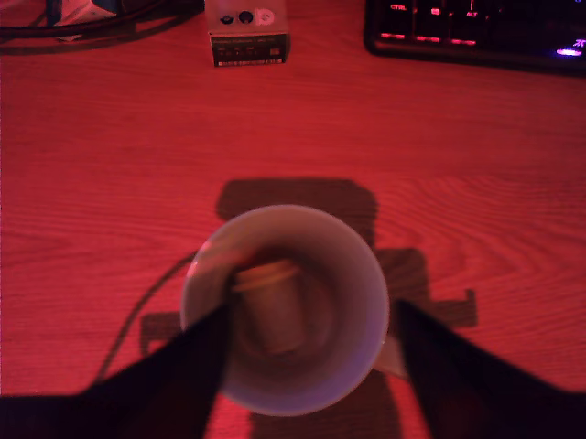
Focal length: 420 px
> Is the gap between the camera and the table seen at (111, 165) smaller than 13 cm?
No
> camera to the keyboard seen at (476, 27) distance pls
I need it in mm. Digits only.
282
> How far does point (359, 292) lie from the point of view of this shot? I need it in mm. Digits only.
188
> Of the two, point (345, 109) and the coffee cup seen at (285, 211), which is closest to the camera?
coffee cup seen at (285, 211)
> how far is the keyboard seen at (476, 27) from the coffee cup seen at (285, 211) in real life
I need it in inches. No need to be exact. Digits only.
8
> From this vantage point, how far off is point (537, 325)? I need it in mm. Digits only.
249
